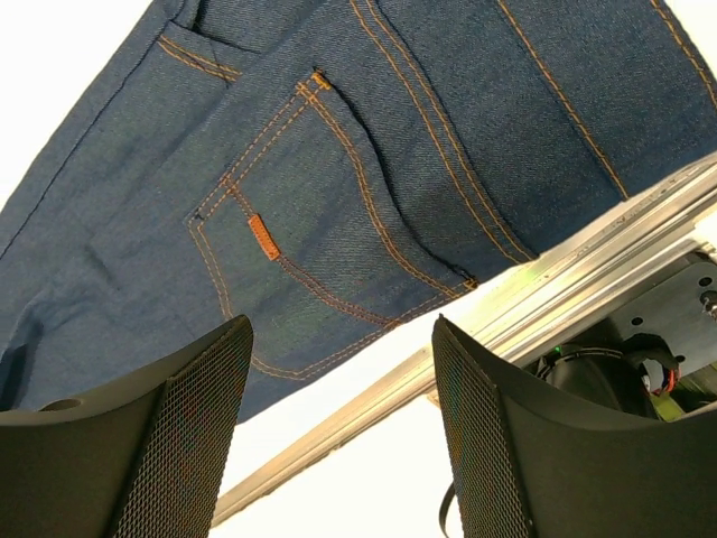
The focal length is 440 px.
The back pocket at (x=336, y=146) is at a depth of 24 centimeters.
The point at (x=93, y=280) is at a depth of 33 centimeters.
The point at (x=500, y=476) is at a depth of 8 centimeters.
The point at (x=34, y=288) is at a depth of 36 centimeters.
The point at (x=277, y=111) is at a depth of 23 centimeters.
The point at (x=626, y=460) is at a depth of 5 centimeters.
